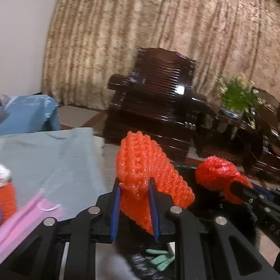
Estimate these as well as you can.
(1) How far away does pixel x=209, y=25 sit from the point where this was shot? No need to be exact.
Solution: About 1356 mm.
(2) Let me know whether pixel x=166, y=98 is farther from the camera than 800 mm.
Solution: Yes.
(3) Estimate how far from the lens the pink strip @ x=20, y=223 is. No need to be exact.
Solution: About 156 mm.
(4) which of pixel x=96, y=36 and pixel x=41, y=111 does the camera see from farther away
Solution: Pixel x=96, y=36.
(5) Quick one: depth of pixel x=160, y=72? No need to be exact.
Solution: About 1603 mm.
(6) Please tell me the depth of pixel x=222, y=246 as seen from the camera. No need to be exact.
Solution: About 46 mm.
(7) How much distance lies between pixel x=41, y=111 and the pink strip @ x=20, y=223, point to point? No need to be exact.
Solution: About 722 mm.
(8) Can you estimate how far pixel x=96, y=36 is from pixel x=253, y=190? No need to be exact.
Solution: About 2246 mm.
